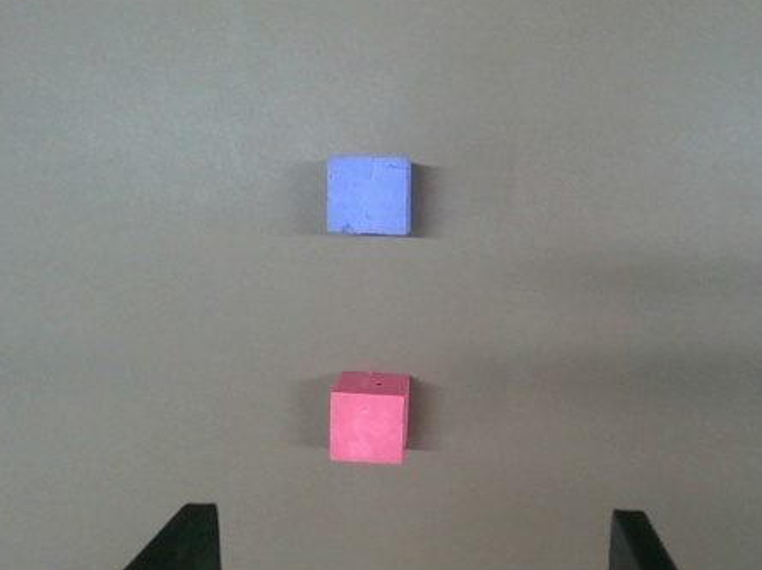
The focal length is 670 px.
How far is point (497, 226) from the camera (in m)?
0.573
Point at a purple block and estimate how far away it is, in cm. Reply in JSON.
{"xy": [367, 197], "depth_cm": 51.2}
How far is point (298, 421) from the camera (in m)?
0.600
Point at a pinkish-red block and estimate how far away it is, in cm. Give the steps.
Location: (370, 418)
Edges: (369, 372), (369, 463)
Size in pixels = 463 - 372 = 91 px
Physical size ≈ 7.8 cm
Depth = focal length × physical size / size in pixels = 670 × 7.8 / 91 = 57.4 cm
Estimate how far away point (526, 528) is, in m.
0.617
